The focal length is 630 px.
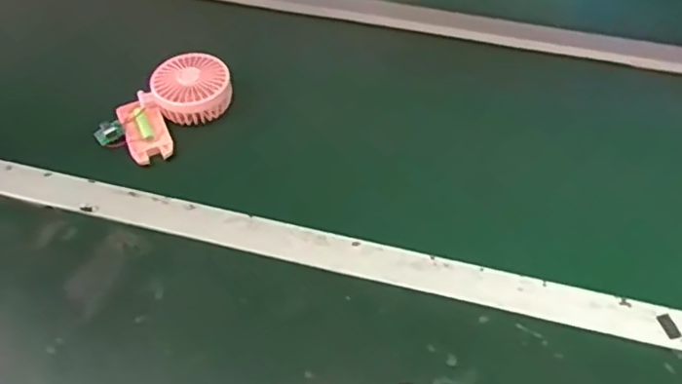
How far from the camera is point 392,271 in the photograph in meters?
0.571

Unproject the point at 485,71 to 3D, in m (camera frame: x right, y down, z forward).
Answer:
(0.198, -0.164, 0.860)

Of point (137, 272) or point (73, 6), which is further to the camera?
point (73, 6)

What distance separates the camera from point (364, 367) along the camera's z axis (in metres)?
0.517

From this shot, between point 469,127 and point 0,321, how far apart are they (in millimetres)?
624

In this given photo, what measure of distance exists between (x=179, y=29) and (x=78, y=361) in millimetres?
552

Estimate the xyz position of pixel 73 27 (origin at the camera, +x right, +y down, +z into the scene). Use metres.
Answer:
(-0.391, -0.240, 0.920)

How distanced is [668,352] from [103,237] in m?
0.505

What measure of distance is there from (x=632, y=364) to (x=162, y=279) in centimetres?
40.6

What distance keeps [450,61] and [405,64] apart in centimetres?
6.1

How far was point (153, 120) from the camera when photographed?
2.274 feet

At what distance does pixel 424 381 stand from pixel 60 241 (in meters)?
0.358

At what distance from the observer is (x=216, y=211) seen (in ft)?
1.993

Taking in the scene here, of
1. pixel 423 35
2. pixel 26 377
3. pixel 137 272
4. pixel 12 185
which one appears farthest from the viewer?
pixel 423 35

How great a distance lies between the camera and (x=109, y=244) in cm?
58.3

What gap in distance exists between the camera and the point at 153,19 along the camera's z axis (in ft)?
2.966

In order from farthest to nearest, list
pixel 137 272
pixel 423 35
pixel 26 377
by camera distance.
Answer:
pixel 423 35, pixel 137 272, pixel 26 377

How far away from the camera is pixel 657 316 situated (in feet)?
1.784

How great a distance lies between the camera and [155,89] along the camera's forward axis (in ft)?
2.282

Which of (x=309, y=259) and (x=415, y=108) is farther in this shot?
(x=415, y=108)

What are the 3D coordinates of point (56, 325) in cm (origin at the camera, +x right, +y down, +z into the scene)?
(-24.3, 11.4, 53.8)

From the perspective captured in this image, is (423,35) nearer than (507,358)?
No

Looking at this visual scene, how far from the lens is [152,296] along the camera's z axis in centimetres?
56.0
